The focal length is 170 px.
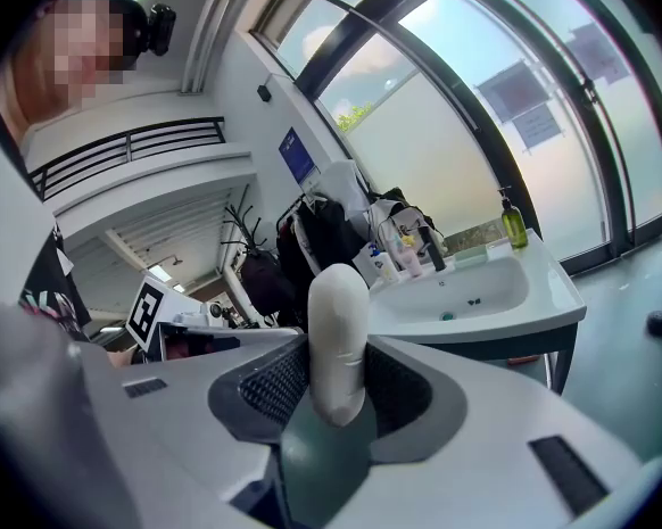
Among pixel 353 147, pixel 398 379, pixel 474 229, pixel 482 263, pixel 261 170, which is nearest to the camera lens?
pixel 398 379

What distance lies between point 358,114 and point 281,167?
0.911 meters

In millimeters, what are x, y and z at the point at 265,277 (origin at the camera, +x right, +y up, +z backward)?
(-416, -81, -1064)

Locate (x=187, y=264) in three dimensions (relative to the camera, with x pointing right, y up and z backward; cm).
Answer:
(-328.7, -3.4, -332.2)

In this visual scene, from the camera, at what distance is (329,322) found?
0.092 meters

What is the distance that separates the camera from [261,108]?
4.676 feet

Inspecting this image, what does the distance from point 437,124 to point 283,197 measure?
156.4cm

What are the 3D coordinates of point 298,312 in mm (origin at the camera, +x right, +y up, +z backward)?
(-252, -371, -1306)

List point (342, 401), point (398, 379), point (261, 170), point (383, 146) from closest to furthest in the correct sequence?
1. point (398, 379)
2. point (342, 401)
3. point (383, 146)
4. point (261, 170)

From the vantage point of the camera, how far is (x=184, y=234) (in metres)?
2.499

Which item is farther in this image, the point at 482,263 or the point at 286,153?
the point at 286,153

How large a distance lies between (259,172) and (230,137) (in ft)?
3.397

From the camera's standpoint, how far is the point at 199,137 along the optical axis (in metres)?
1.711

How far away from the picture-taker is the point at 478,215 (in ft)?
3.188

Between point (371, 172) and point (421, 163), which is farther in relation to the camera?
point (371, 172)

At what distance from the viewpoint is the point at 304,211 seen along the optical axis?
4.246 ft

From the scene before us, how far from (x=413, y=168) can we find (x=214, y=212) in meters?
3.011

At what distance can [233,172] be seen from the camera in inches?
69.05

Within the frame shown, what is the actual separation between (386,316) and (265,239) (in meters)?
1.160

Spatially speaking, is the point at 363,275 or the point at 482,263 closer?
the point at 482,263

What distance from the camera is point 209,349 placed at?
0.131 metres

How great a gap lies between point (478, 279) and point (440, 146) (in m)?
1.047

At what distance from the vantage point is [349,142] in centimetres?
135.1
